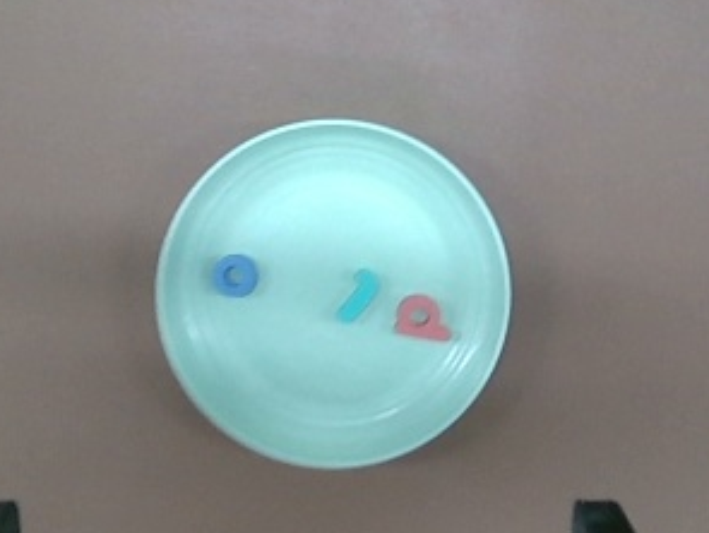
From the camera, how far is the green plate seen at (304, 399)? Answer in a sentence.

The z-distance from the camera to the green plate seen at (304, 399) is 55.4 cm.

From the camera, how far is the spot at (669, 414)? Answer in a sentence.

The z-distance from the camera to the spot at (669, 414) is 55.9 cm.

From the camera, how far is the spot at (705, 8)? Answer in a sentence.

The z-distance from the camera to the spot at (705, 8) is 51.6 cm.

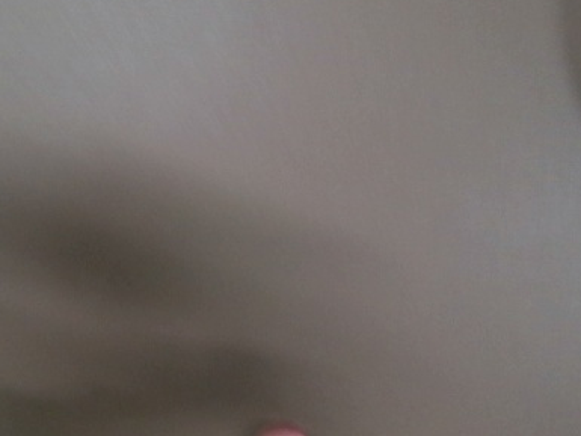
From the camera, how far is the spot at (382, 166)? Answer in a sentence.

The z-distance from the camera to the spot at (382, 166) is 25.4 cm.

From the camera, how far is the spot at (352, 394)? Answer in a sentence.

The z-distance from the camera to the spot at (352, 394) is 27.2 cm.

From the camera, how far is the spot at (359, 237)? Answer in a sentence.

The z-distance from the camera to the spot at (359, 237) is 25.8 cm.

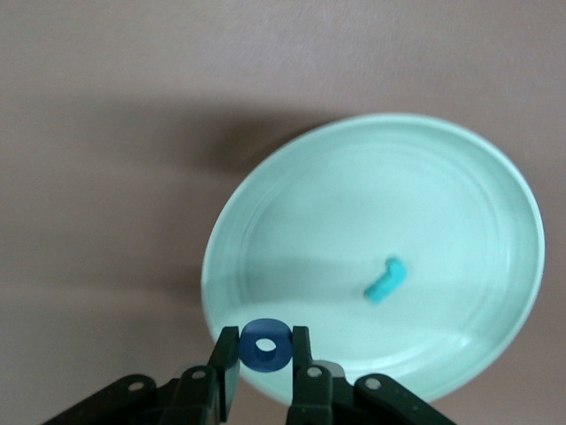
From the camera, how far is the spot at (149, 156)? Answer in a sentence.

The z-distance from the camera to the spot at (149, 156) is 18.7 cm.

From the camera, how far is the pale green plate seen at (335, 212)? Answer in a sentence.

The z-distance from the camera to the pale green plate seen at (335, 212) is 19.9 cm.

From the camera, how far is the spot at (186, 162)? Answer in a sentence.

The z-distance from the camera to the spot at (186, 162) is 18.9 cm.

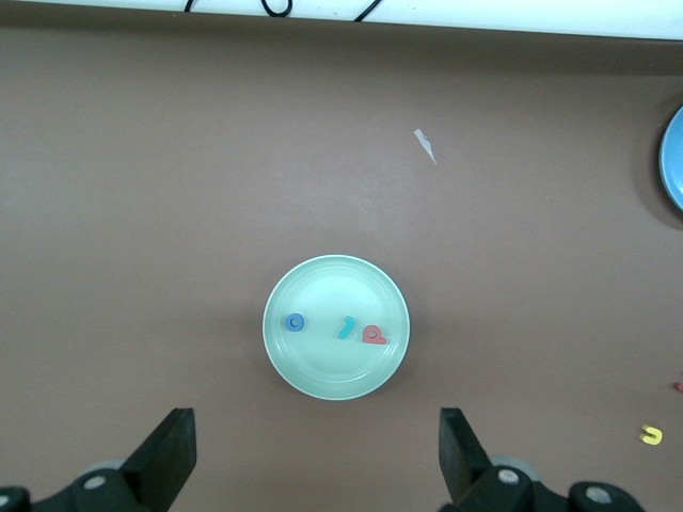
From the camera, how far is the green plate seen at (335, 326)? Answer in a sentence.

The z-distance from the camera to the green plate seen at (335, 326) is 57.6 cm.

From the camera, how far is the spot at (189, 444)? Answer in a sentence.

The z-distance from the camera to the spot at (189, 444) is 14.5 cm.

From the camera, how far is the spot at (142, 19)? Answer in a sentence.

The z-distance from the camera to the spot at (142, 19) is 56.3 cm.

